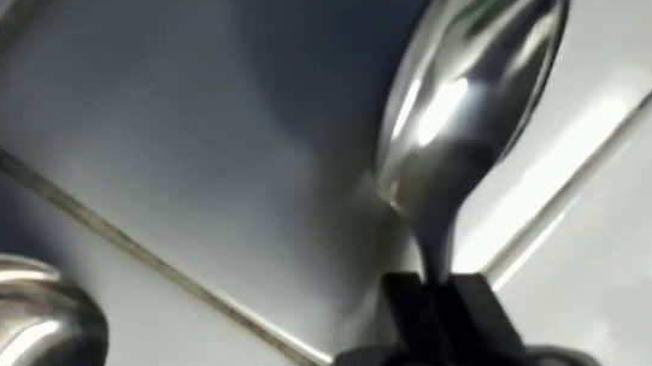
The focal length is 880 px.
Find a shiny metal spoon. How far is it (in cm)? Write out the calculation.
Position in the image: (486, 37)
Opposite edges: (395, 77), (520, 132)
Size in the image = √((520 - 395)² + (132 - 77)²) = 137 px
Real size ≈ 2.4 cm
Depth = focal length × real size / size in the image = 880 × 2.4 / 137 = 15.4 cm
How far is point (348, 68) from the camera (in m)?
0.158
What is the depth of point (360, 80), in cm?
16.0
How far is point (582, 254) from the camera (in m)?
0.196
